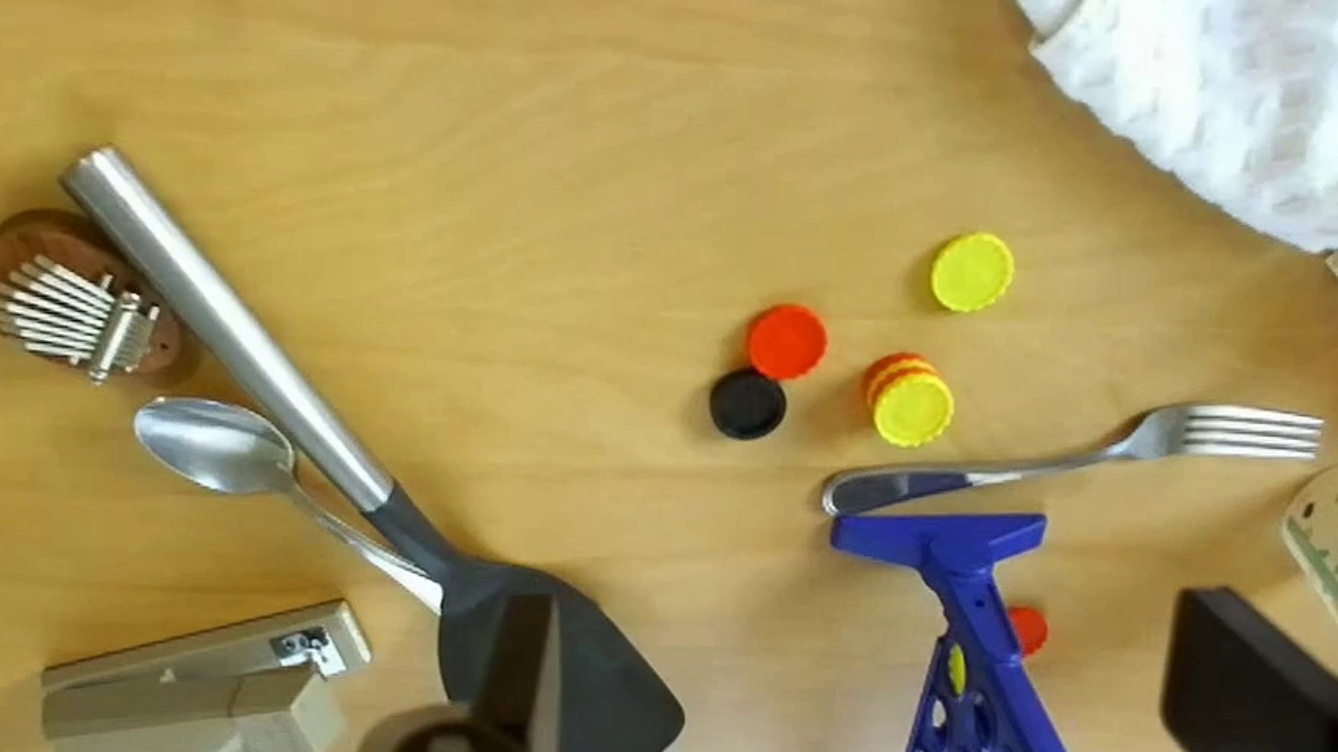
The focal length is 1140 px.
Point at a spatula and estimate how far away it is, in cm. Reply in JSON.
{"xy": [619, 704], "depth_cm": 52.3}
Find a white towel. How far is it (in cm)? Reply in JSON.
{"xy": [1289, 48], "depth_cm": 39.0}
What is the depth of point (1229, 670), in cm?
14.2
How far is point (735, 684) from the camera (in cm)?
56.9
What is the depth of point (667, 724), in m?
0.529
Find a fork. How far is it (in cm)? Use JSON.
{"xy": [1184, 429], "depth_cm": 51.1}
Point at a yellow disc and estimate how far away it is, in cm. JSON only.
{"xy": [970, 266], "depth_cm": 44.8}
